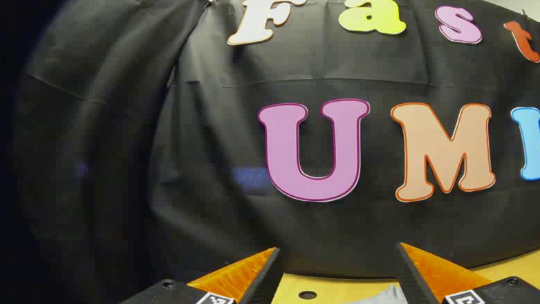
What's the camera's distance to pixel 468,168? In inches, please. Format: JSON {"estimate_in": 16.9}
What distance is pixel 409,189 from the camera at? In inches, please. Format: JSON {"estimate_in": 20.1}
Can you tell how far pixel 269,266 is from the camera? In inches, please. Format: JSON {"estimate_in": 4.7}
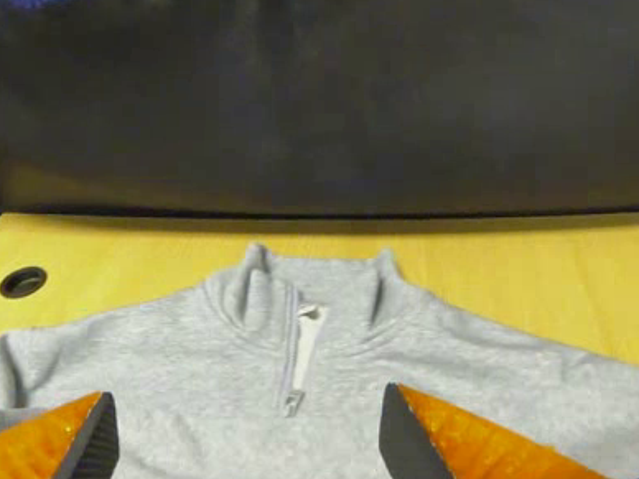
What's the camera's distance to the black cloth wall seen at 264,83? In inches, please. Format: JSON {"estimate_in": 16.8}
What distance is pixel 239,354 from the camera at? In inches, please. Format: JSON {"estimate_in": 14.6}
Can you tell how far pixel 489,476 is from the camera? In inches, please. Format: JSON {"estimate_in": 4.0}
